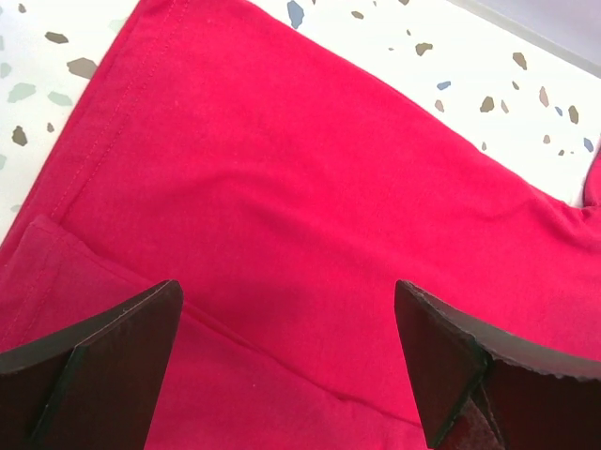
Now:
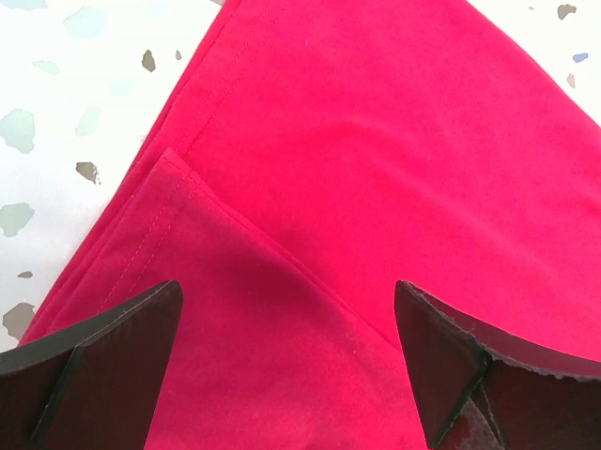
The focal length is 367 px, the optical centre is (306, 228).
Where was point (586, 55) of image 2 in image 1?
[449, 83]
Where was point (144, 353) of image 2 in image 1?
on the gripper
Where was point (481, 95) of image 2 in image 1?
[354, 128]
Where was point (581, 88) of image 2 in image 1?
[449, 111]
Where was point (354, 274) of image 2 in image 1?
[249, 309]
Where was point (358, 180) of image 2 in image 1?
[242, 220]
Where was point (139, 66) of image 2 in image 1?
[8, 141]
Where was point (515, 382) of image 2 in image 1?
on the gripper
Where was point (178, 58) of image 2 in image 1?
[51, 130]
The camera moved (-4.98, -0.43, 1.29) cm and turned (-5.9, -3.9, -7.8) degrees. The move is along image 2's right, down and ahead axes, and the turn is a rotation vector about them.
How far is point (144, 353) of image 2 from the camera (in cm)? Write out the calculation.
In image 1: it moves with the camera, so can't triangulate
Estimated depth ≈ 11.2 cm
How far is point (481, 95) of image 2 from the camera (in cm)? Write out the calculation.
In image 1: (354, 128)
Lens distortion: small
Corrected for the turn = (354, 128) rotated by (5.9, 3.9, 7.8) degrees = (398, 94)
Shift in x = 398 - 481 = -83 px
Pixels from centre = 398 - 306 = 92 px
Depth = (focal length × move right - pixels from centre × move ahead) / shift = (367 × (-4.98) - 92 × 1.29) / (-83) = (-1827.66 - 118.68) / (-83) = -1946.34 / (-83) = 23.4 cm
